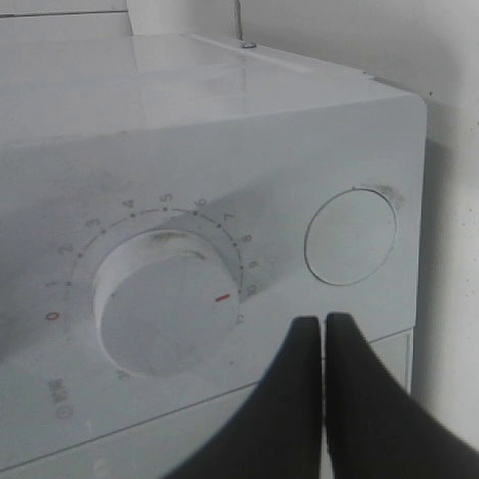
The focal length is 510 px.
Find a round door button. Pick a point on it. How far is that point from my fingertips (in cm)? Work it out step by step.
Where the fingertips would meet: at (311, 353), depth ≈ 12.0 cm
Round door button: at (351, 237), depth ≈ 17.2 cm
Forward = object depth − fingertip depth = 17.2 − 12.0 = 5.2 cm
Right of the fingertips ≈ 1.3 cm
Down from the fingertips ≈ -2.5 cm
Distance = √(forward² + right² + down²) = √(5.2² + 1.3² + (-2.5)²) = 5.9 cm
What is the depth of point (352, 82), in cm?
18.6
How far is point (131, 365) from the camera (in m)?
0.136
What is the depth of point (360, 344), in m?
0.103
